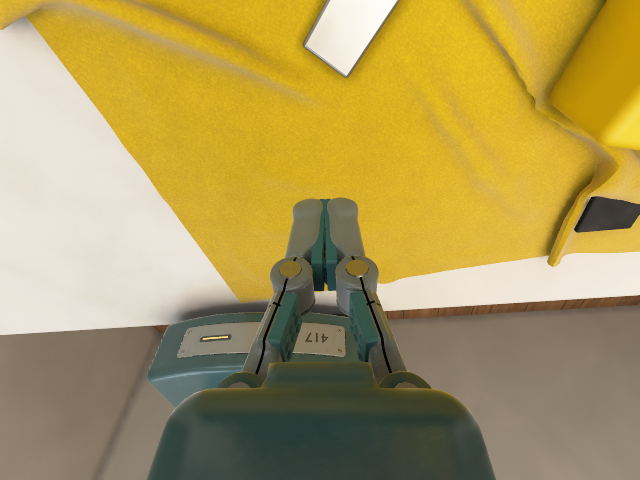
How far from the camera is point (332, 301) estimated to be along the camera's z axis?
430 millimetres

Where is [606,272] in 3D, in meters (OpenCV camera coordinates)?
(0.343, 0.039, 0.379)

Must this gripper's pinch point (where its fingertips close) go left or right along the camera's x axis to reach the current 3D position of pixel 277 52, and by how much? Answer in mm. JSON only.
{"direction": "left", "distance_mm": 33}

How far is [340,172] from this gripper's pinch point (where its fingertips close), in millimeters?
184

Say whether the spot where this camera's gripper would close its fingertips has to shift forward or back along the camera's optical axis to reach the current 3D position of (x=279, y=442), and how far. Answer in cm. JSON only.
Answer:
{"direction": "back", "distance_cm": 6.9}

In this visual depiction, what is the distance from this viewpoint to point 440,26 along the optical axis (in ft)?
0.704

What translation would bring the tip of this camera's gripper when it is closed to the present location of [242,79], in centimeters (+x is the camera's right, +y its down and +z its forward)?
(-6.0, -11.7, 11.8)

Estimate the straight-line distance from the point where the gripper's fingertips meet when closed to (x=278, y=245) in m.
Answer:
0.244

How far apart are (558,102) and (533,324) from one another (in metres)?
1.763

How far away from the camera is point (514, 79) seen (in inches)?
9.28

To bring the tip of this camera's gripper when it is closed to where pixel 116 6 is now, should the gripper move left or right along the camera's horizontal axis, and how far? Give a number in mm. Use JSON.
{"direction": "left", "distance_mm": 127}

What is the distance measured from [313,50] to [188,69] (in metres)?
0.095

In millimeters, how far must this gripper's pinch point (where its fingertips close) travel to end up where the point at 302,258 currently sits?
24

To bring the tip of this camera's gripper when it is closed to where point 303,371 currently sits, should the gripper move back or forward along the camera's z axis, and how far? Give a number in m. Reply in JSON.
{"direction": "back", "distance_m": 0.056}

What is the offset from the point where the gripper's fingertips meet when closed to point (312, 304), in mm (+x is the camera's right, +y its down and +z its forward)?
(-5, 24, -17)

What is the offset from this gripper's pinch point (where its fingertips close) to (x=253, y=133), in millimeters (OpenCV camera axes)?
(-59, -87, 149)

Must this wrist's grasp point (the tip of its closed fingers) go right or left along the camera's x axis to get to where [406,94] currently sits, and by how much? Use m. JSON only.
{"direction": "right", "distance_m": 0.065}

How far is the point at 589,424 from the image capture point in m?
1.288

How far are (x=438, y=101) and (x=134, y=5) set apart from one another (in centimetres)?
21.4

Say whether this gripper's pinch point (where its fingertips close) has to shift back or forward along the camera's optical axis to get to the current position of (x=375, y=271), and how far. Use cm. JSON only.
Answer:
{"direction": "back", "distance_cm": 2.7}
